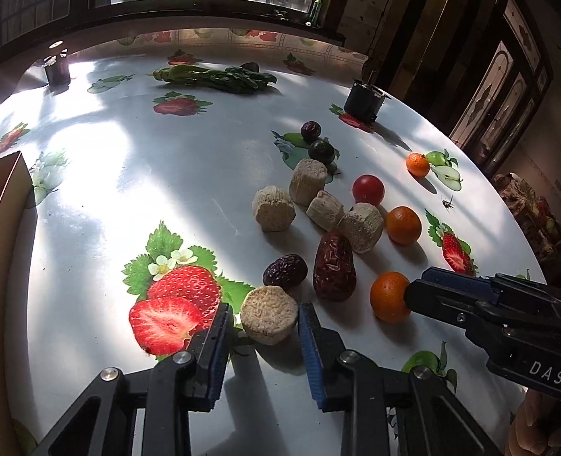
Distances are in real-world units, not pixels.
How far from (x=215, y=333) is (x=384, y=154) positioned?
0.314 m

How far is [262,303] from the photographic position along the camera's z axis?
11.5cm

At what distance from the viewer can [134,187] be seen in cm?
16.5

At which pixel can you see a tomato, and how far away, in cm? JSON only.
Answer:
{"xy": [368, 188], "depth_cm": 20.3}

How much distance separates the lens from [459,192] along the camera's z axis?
1.040 feet

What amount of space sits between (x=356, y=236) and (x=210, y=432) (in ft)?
0.502

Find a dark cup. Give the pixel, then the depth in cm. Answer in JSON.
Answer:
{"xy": [363, 102], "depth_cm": 35.2}

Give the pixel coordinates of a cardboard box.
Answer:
(5, 198)

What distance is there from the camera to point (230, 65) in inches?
16.88

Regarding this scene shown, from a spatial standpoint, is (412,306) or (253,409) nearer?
(253,409)

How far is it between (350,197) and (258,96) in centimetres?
22.1

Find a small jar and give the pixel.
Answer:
(55,69)

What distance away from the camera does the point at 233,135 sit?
24.0 centimetres

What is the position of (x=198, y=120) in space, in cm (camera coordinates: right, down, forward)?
(-8.9, -12.0, 24.6)

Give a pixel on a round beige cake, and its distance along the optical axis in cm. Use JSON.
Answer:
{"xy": [269, 316], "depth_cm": 11.2}

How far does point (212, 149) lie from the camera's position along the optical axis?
21.6 cm

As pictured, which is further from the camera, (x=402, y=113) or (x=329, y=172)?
(x=402, y=113)

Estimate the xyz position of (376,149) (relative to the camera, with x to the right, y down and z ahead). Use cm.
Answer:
(13.3, -11.0, 31.4)

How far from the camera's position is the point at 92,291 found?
110 mm

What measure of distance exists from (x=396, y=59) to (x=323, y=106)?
1.156 metres

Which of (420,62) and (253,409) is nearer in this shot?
(253,409)

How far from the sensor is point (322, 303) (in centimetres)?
14.7
